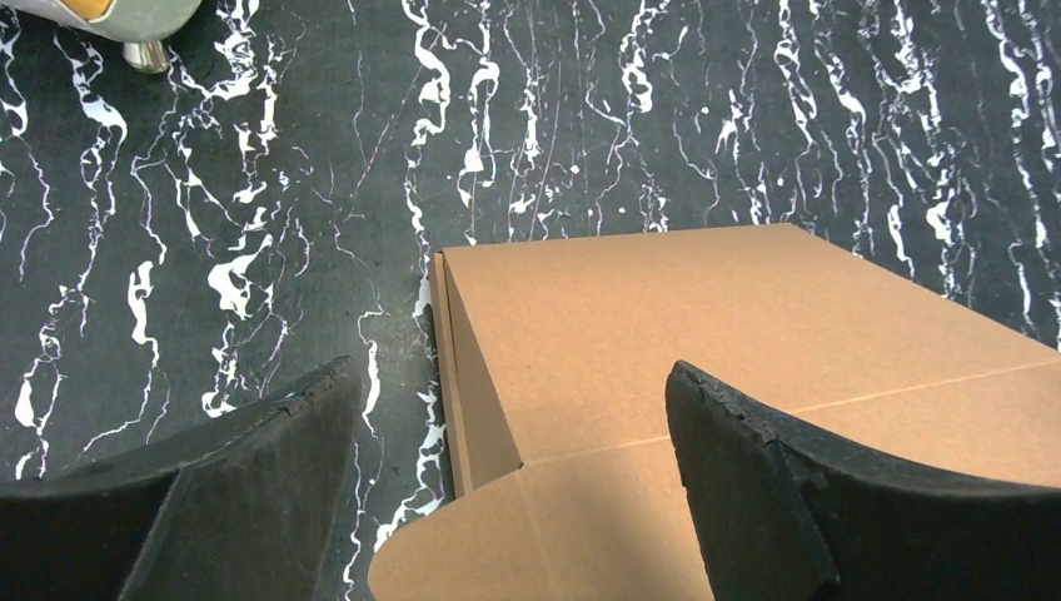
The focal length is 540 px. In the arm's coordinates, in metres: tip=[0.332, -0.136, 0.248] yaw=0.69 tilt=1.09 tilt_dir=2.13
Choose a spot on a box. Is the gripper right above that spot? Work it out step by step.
Box: pixel (572, 316)
Where the gripper would land: (433, 396)
Gap right in the image ≈ 0.053 m
Gap up in the image ≈ 0.036 m
Image right, in the arm's axes = (cos(yaw), sin(yaw)) = (cos(0.69), sin(0.69)) = (0.771, 0.637)
Image up, in the arm's axes = (-sin(yaw), cos(yaw)) = (-0.637, 0.771)
Move = gap right × image right + gap up × image up = 0.053 × (0.771, 0.637) + 0.036 × (-0.637, 0.771) = (0.018, 0.062) m
New position = tip + move = (0.332, -0.136) + (0.018, 0.062) = (0.350, -0.074) m
Distance to move = √(0.018² + 0.062²) = 0.065 m
Lined up (within 0.02 m)? 0.065 ≥ 0.02, so no
